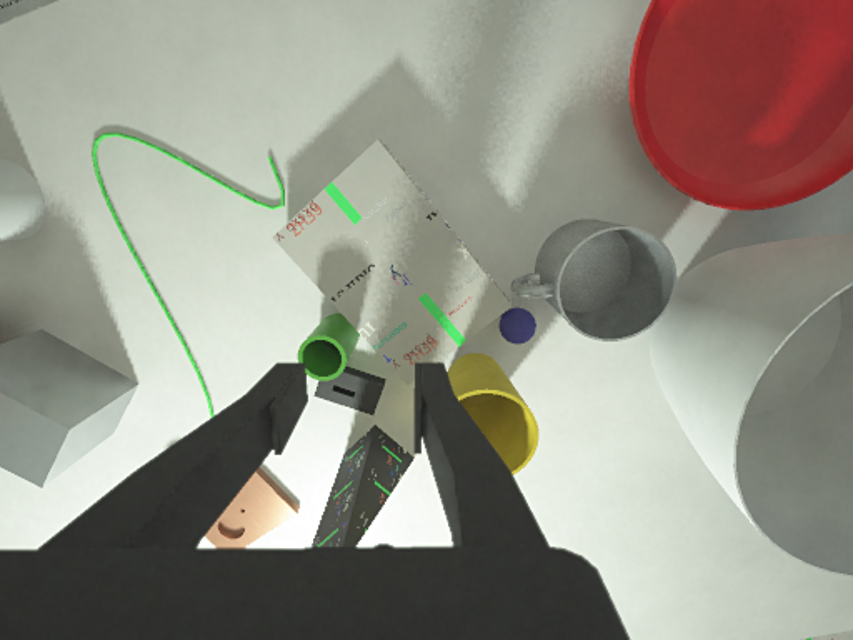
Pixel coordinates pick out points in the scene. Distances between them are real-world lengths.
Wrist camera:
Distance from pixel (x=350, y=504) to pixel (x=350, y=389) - 4.3 inches
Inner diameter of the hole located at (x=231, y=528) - 1.2 inches
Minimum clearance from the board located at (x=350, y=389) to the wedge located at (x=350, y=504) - 0.7 inches
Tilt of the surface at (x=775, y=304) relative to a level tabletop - 86°
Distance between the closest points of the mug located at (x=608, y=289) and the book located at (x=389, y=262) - 0.4 inches
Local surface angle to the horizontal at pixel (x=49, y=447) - 2°
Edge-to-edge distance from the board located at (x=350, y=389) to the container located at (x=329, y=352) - 0.4 inches
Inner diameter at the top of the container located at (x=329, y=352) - 1.3 inches
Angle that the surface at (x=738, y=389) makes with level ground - 88°
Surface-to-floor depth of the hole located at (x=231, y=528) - 0.3 inches
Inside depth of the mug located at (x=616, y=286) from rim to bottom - 2.9 inches
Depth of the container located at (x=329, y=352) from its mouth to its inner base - 2.3 inches
